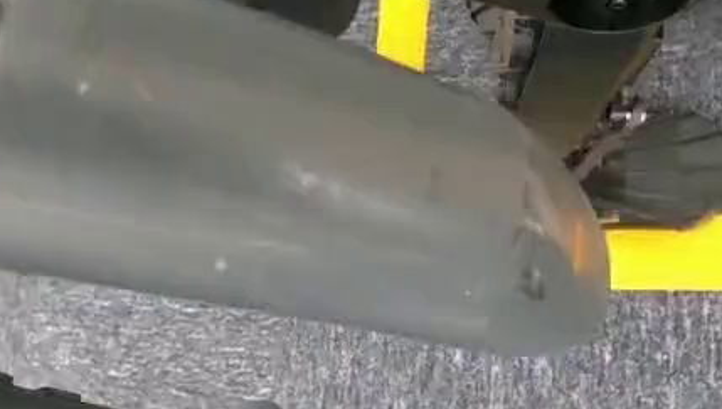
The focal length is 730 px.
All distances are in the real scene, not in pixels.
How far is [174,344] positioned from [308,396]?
0.577ft

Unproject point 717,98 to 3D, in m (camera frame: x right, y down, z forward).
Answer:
(0.250, -0.074, 0.514)

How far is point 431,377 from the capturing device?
0.586m

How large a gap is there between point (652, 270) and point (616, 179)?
0.229 feet

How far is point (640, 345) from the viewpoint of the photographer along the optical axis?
0.507 metres

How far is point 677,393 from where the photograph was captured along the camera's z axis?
488 mm

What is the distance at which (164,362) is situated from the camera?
73.9 centimetres

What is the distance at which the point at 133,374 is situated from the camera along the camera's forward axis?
2.487 feet

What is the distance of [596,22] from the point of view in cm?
26.7

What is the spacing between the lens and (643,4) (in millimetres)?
257

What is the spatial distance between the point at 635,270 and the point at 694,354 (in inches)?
2.77

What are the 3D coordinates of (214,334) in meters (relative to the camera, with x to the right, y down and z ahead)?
(-0.145, 0.129, 0.713)

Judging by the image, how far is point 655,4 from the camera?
0.254 meters

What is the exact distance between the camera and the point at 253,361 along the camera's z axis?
0.682 metres

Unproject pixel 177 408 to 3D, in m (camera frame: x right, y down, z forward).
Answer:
(-0.184, 0.205, 0.718)
